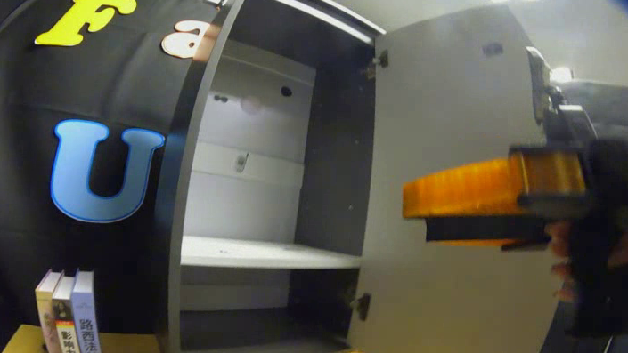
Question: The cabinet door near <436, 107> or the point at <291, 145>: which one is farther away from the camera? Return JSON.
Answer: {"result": "point at <291, 145>"}

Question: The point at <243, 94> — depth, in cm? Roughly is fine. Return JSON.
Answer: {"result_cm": 73}

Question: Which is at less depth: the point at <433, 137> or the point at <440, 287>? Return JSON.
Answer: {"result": "point at <440, 287>"}

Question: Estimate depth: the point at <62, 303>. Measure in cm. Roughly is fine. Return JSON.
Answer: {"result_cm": 24}

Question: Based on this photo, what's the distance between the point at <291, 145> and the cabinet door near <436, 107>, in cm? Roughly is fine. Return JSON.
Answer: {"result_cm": 43}

